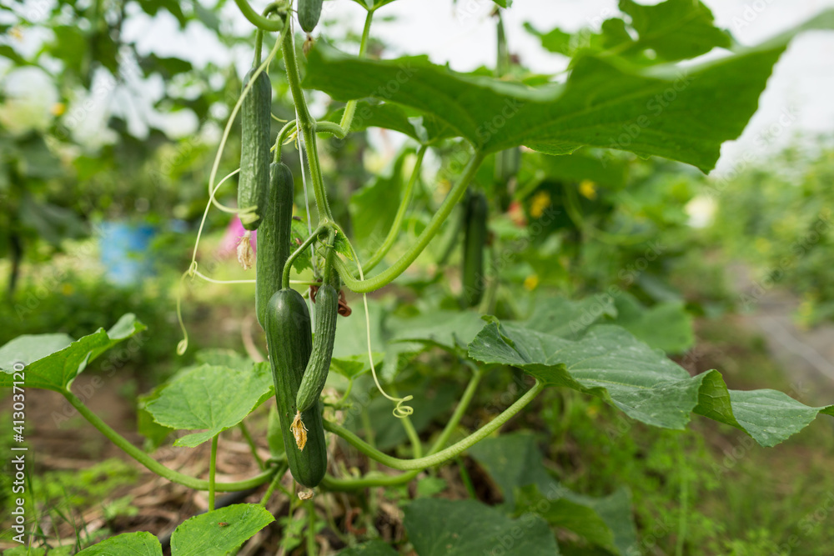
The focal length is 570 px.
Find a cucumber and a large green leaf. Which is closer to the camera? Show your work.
Cucumber: at (288, 382), depth ≈ 40.6 cm
Large green leaf: at (210, 399), depth ≈ 51.7 cm
Depths: 40.6 < 51.7
Answer: cucumber
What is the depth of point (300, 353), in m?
0.40
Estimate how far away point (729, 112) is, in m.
0.38
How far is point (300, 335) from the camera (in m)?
0.40
